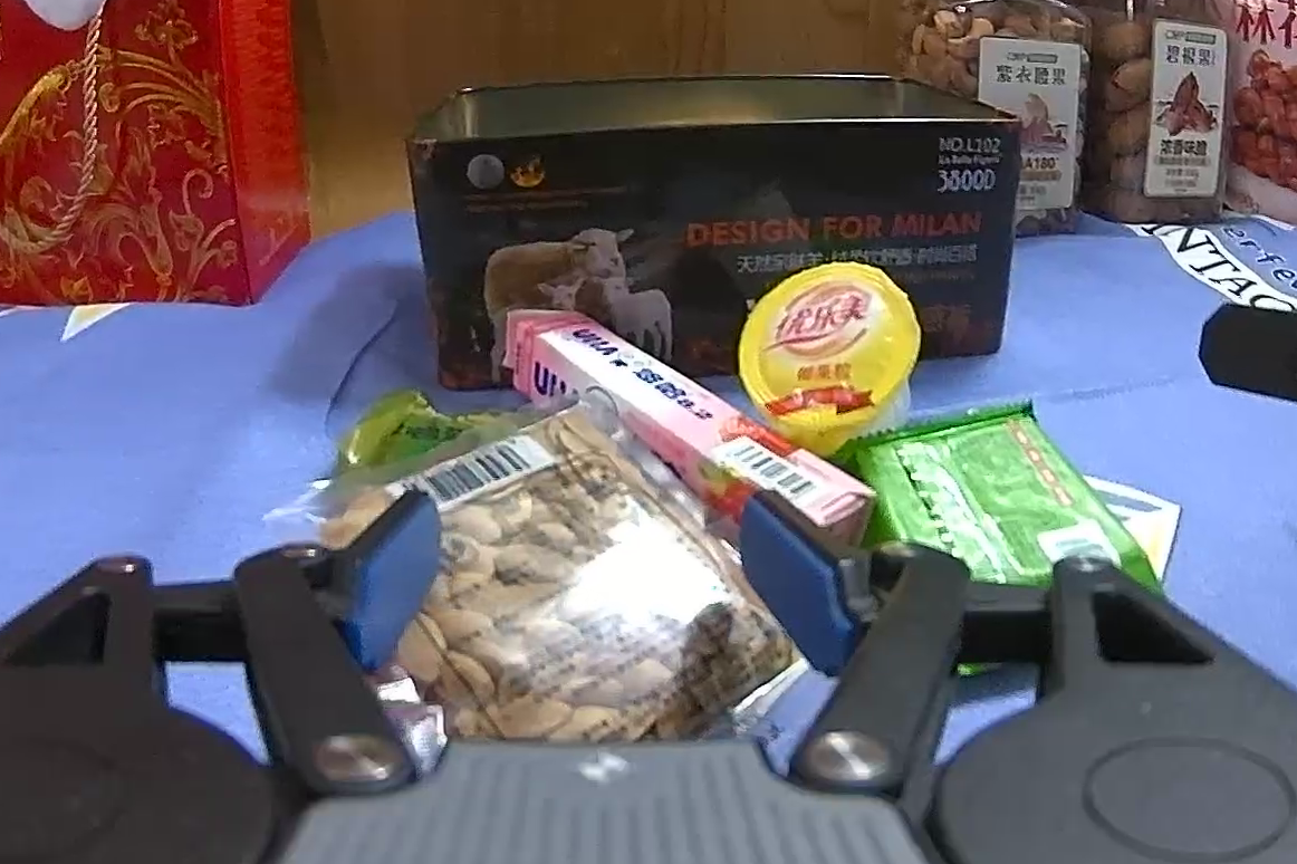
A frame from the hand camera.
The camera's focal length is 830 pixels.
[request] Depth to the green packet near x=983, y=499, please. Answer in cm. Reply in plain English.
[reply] It's roughly 17.3 cm from the lens.
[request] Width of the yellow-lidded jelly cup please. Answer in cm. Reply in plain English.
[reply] My estimate is 4.7 cm.
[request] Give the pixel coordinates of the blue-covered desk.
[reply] x=26, y=440
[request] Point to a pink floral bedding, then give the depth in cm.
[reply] I can't spot any pink floral bedding.
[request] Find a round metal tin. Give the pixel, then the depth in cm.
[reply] I can't find the round metal tin in this picture.
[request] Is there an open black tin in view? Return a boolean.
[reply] True
